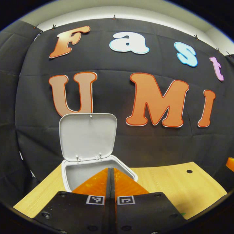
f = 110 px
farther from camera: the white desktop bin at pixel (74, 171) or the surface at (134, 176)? The white desktop bin at pixel (74, 171) is more distant.
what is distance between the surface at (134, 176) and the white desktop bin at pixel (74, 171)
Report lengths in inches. About 9.7 in.
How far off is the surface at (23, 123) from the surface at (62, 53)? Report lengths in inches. About 24.4 in, straight-line.
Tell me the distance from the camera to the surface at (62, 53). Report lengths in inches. Depth: 19.5 in.
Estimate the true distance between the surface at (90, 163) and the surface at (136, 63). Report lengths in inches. approx 24.0 in
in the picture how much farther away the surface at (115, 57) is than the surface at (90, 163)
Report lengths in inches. The surface at (115, 57) is farther by 4.9 in.
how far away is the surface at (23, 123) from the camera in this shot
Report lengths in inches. 20.2 in or so.
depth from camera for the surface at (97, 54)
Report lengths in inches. Roughly 19.7 in from the viewpoint.
